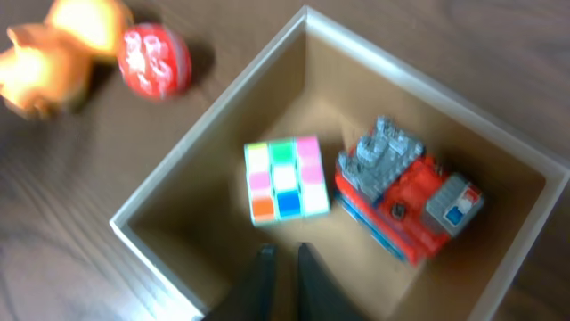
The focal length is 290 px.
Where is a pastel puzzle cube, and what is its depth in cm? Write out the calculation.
Position in the image: (283, 161)
Opposite edges: (280, 140), (291, 218)
Size in pixels = sqrt((291 - 280)^2 + (218 - 140)^2) = 79 px
Physical size ≈ 5.7 cm
Distance from the camera = focal length * physical size / size in pixels = 290 * 5.7 / 79 = 20.9 cm
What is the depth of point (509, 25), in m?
0.297
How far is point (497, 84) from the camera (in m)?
0.281
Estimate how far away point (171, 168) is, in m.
0.179
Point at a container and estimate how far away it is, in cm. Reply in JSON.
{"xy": [321, 81], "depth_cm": 25.3}
